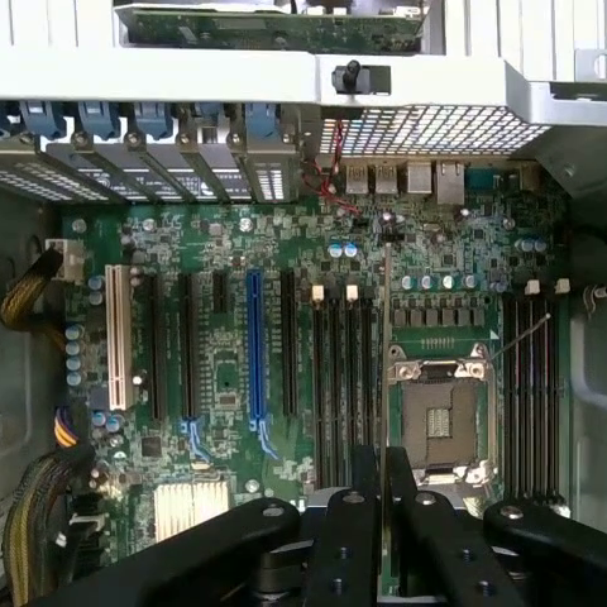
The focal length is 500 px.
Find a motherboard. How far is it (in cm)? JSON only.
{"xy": [228, 376], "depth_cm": 31.2}
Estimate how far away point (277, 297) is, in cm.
31.4
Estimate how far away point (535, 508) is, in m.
0.10
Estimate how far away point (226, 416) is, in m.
0.31
